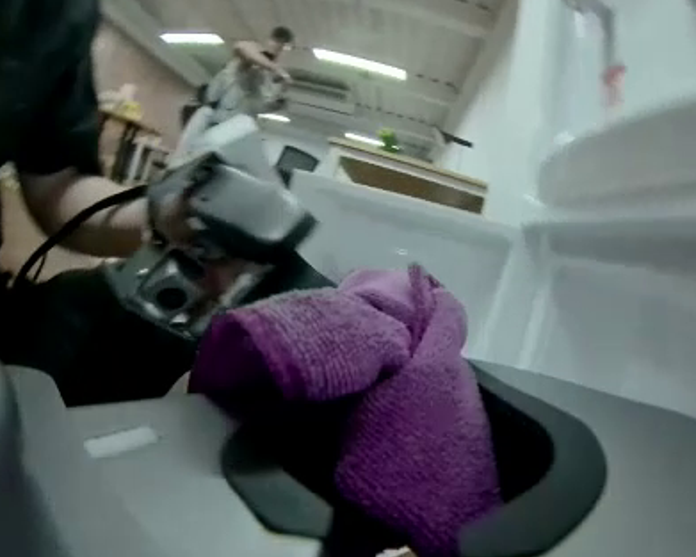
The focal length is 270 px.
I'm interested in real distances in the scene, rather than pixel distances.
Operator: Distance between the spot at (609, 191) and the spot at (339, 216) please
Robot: About 26.7cm
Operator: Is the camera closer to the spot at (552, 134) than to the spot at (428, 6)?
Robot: Yes
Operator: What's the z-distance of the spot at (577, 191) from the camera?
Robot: About 14.5cm
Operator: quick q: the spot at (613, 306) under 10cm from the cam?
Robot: No
